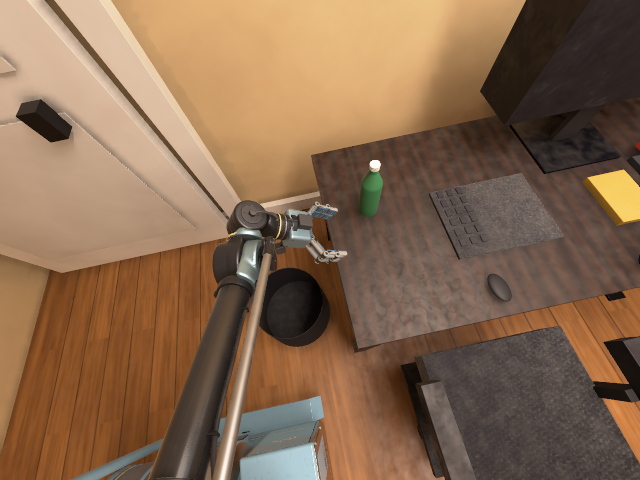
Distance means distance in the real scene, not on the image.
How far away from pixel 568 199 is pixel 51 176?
1906 millimetres

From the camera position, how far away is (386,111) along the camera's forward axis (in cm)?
128.6

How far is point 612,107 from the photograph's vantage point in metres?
1.03

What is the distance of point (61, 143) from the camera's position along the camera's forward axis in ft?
2.95

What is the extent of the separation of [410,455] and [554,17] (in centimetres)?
164.7

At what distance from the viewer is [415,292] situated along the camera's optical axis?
2.607ft

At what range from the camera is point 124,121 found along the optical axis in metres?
0.89

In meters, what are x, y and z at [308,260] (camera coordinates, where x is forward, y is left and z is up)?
(1.660, 0.074, -0.132)

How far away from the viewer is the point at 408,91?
1.21 metres

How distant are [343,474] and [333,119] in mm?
1682

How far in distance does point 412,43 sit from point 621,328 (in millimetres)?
1769

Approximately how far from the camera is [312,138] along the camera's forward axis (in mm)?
1346

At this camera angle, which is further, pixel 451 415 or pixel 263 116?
pixel 263 116

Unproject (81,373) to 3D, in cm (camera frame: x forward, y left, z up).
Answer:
(148.4, 137.0, -76.7)

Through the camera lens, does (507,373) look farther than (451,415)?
Yes

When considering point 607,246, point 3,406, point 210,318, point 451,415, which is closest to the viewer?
point 210,318

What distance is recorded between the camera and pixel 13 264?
5.194 feet

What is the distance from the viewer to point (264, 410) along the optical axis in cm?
120.1

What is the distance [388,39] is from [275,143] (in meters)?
0.66

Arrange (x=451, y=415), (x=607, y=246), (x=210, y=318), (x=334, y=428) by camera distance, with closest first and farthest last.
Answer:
(x=210, y=318)
(x=451, y=415)
(x=607, y=246)
(x=334, y=428)

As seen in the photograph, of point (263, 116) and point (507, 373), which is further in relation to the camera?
point (263, 116)

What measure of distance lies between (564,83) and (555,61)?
0.361ft

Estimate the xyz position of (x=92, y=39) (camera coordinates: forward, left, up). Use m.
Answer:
(0.708, 0.623, 0.549)
